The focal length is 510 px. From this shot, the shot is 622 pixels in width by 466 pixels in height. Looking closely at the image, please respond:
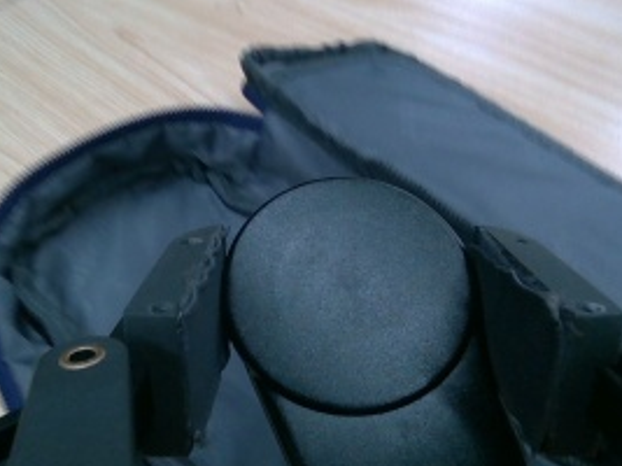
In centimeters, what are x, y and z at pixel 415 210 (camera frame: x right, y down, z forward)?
(2.0, -0.4, 9.8)

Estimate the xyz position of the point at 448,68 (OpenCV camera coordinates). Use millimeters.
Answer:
(72, -87, 268)

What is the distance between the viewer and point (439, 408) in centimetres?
8.1

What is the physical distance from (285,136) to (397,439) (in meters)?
0.135

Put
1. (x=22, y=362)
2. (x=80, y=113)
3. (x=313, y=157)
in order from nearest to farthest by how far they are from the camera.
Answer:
(x=22, y=362) → (x=313, y=157) → (x=80, y=113)

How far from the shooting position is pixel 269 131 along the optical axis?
19.8 cm

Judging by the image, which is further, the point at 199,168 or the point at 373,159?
the point at 199,168

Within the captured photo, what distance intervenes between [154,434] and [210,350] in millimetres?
15

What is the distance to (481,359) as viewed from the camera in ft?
0.281

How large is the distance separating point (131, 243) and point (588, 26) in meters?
0.268

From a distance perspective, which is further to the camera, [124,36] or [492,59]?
[124,36]

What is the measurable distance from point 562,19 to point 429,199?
0.202 meters

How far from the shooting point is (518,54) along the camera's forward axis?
0.891 ft

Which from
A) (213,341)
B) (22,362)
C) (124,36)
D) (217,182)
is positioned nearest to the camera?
(213,341)

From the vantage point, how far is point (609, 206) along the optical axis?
174 mm

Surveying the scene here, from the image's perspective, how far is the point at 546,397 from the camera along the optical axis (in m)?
0.070

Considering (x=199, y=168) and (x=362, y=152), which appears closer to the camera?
(x=362, y=152)

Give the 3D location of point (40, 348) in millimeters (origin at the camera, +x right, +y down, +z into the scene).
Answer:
(-85, 36, 157)

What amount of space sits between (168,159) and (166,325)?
151 mm

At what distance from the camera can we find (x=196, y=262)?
0.085m

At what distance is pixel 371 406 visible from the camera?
80mm

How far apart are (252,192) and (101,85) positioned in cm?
12.8

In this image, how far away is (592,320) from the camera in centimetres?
6.6
